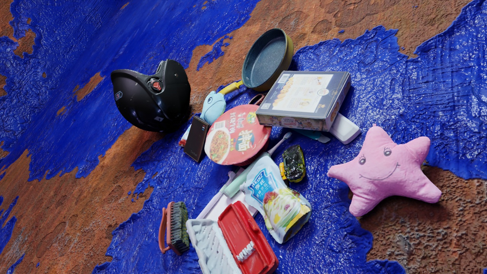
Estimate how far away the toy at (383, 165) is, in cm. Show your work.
Opposite edges: (327, 175), (426, 176)
Real span across the view ≈ 18.5 cm
Span in the image = √((426 - 327)² + (176 - 175)²) = 99 px
Focal length ≈ 350 px
Distance = focal length · real span / span in the image = 350 · 18.5 / 99 = 65.4 cm
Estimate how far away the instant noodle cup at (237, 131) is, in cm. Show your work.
Opposite edges: (206, 135), (270, 134)
Real span across the view ≈ 16.8 cm
Span in the image = √((270 - 206)² + (135 - 134)²) = 64 px
Distance = focal length · real span / span in the image = 350 · 16.8 / 64 = 91.9 cm
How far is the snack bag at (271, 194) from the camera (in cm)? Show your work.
Opposite edges: (249, 171), (299, 230)
Real span across the view ≈ 16.9 cm
Span in the image = √((299 - 249)² + (230 - 171)²) = 77 px
Distance = focal length · real span / span in the image = 350 · 16.9 / 77 = 76.8 cm
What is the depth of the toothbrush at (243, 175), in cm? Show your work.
Opposite edges: (225, 195), (289, 132)
Real span across the view ≈ 22.1 cm
Span in the image = √((289 - 225)² + (195 - 132)²) = 90 px
Distance = focal length · real span / span in the image = 350 · 22.1 / 90 = 85.9 cm
